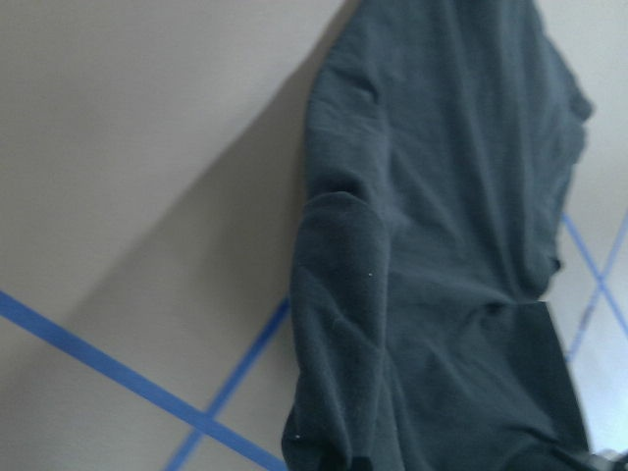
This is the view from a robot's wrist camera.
[request] The spot at (12,210) to the spot at (77,294), how far? (in mm) Digits only.
[reply] 52
[request] ok so the spot at (572,131) and the spot at (487,291), which one is further away from the camera in this shot
[reply] spot at (572,131)
[request] So how far away from us is the spot at (389,76) in this picture? (in mm) Digits only.
[reply] 338
[request] Assess if the spot at (477,119) is at a larger distance from the camera than the spot at (77,294).
[reply] Yes.
[request] Between the spot at (389,76) and the spot at (572,131), what's the distance? (in mm) Digits only.
[reply] 265
